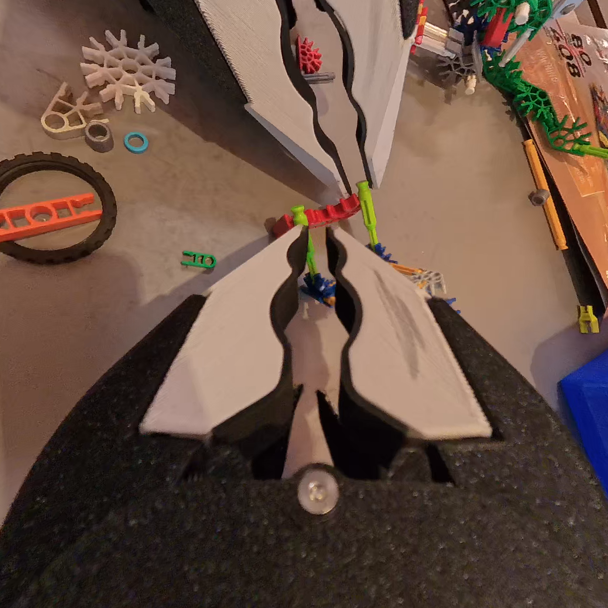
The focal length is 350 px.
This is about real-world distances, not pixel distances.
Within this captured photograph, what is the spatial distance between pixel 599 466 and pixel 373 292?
0.22m

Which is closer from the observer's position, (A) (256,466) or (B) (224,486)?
(B) (224,486)

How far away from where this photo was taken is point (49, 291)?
14.2cm

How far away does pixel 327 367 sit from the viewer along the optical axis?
178 mm

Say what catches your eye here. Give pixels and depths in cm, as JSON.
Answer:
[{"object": "small green clip", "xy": [199, 260], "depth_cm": 16.1}, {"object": "red connector", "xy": [328, 213], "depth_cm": 17.0}, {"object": "white snowflake connector", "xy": [128, 70], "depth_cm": 15.8}, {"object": "orange connector", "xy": [33, 218], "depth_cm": 13.5}]

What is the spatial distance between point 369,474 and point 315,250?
11.2 centimetres

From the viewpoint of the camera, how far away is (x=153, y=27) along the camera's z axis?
164 mm

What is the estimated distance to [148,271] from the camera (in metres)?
0.15

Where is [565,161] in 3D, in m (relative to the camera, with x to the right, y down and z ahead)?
(0.195, -0.107, 0.241)

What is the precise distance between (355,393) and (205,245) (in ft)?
0.38

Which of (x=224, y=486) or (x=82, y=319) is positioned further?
(x=82, y=319)

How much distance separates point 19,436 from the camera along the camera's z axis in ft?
0.44

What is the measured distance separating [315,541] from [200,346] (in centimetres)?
4.7

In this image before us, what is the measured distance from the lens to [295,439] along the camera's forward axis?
16.9 cm

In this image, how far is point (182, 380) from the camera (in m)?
0.08

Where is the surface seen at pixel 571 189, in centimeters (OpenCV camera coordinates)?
(19.6, -8.4, 23.9)

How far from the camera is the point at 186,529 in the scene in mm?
52
